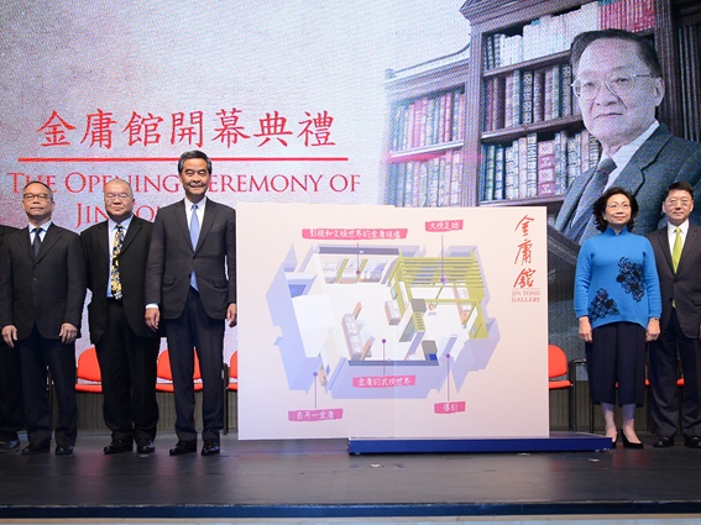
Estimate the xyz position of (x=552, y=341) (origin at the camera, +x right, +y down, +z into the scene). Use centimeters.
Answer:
(148, 58, 742)

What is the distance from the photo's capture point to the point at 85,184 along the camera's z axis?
742cm

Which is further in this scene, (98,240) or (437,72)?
(437,72)

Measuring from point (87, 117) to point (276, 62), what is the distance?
1.43m

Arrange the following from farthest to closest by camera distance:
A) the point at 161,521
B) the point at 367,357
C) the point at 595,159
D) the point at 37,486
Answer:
1. the point at 595,159
2. the point at 367,357
3. the point at 37,486
4. the point at 161,521

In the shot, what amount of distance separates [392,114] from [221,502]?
4793 millimetres

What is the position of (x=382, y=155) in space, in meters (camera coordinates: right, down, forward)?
(0.24, -0.79, 7.44)

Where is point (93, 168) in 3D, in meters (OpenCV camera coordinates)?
(-1.86, -0.68, 7.42)

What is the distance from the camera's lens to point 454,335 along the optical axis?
4.75 metres

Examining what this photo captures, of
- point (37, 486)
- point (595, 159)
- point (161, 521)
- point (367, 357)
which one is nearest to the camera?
point (161, 521)

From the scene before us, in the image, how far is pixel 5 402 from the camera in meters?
5.16

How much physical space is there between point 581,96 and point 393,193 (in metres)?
1.57

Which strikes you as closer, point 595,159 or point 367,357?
point 367,357

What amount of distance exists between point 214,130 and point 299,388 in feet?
10.7

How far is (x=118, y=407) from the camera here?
16.3 ft

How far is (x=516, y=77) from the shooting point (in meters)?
7.52

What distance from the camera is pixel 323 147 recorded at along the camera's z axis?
7.44 meters

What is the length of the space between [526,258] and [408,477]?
1496mm

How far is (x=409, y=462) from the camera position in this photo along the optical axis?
14.1ft

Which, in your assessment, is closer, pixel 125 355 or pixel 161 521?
pixel 161 521

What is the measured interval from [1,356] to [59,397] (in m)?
0.40

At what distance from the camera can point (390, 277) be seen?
4739mm

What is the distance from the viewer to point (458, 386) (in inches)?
186
